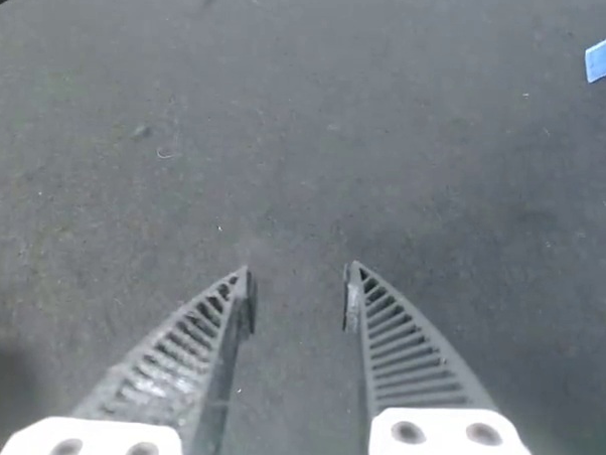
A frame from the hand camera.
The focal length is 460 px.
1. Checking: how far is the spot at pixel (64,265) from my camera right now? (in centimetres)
approx. 23.3 centimetres
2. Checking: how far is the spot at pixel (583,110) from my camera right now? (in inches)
approx. 8.9 inches
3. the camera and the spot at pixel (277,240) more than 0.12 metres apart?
yes
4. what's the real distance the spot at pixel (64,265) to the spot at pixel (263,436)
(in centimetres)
approx. 13.3 centimetres
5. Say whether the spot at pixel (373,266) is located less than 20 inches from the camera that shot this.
yes
